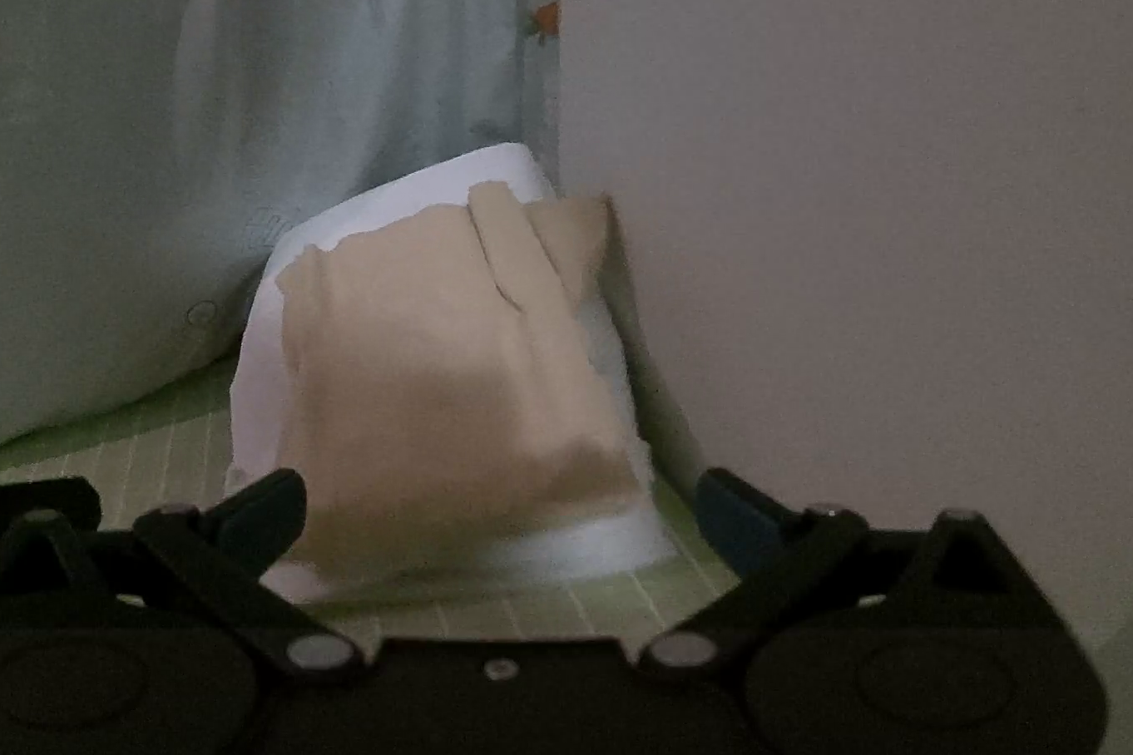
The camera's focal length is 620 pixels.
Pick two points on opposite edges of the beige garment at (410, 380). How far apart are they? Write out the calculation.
Physical span ≈ 17.3 cm
Edges: (292, 395), (588, 359)
Apparent span = √((588 - 292)² + (395 - 359)²) = 298 px
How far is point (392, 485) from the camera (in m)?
0.30
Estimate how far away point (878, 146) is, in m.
0.18
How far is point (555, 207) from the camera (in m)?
0.40
